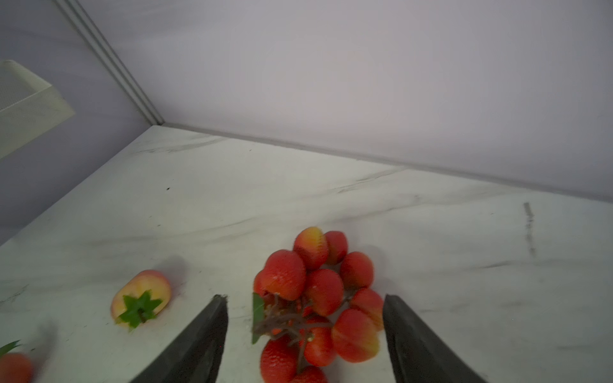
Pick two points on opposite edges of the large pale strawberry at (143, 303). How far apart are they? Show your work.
Physical size ≈ 4.8 cm
Edges: (125, 284), (155, 316)
Size in the image = sqrt((155 - 125)^2 + (316 - 284)^2) = 44 px
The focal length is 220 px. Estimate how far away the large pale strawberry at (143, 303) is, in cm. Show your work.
Depth = focal length * physical size / size in the image = 220 * 4.8 / 44 = 24.0 cm
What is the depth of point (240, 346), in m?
0.23
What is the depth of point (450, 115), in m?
0.29
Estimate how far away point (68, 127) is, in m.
0.51
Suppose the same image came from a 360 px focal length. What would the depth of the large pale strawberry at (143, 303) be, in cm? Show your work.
Depth = focal length * physical size / size in the image = 360 * 4.8 / 44 = 39.3 cm
